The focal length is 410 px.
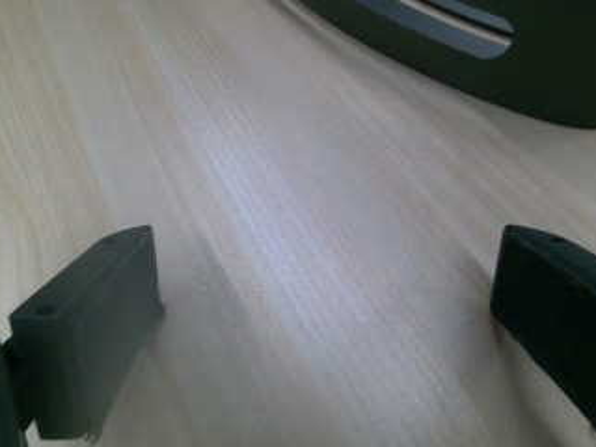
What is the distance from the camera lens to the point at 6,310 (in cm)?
10.0

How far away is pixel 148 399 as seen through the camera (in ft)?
0.299

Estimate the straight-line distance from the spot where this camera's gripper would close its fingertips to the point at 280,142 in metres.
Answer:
0.036

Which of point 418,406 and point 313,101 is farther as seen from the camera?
point 313,101

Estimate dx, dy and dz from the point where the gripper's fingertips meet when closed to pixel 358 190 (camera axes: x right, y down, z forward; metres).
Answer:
(0.011, -0.016, 0.005)

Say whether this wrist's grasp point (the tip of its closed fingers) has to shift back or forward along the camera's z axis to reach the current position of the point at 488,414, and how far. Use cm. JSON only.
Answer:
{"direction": "back", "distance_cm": 2.7}

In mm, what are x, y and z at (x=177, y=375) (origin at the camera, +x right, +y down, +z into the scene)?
(-28, 35, 94)

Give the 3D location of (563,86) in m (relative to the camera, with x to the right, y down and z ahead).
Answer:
(0.078, -0.040, 0.120)

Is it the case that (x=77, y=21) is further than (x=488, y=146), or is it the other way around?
(x=77, y=21)

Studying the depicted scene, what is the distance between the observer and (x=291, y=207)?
11.5 cm

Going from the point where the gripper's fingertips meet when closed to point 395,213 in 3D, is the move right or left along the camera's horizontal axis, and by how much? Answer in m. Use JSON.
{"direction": "right", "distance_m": 0.021}

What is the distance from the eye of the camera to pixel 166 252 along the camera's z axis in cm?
10.8

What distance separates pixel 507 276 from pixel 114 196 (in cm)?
10.3

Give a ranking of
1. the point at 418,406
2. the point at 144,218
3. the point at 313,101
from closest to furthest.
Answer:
1. the point at 418,406
2. the point at 144,218
3. the point at 313,101

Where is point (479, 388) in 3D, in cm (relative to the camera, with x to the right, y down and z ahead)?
(4.0, 3.7, 9.0)

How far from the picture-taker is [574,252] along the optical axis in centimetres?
7.4

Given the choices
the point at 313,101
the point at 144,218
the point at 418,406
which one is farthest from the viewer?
the point at 313,101

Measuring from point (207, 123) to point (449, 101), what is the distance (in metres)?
0.080

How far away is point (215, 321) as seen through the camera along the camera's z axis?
100mm

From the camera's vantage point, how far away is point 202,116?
131 millimetres

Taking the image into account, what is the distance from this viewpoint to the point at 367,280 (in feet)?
0.344

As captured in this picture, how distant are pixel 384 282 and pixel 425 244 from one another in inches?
0.63

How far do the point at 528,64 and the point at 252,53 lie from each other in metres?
0.089

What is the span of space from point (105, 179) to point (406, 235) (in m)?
0.089

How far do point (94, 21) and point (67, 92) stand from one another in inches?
1.49

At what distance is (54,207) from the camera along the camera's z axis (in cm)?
11.4

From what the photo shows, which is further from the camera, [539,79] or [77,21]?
[77,21]
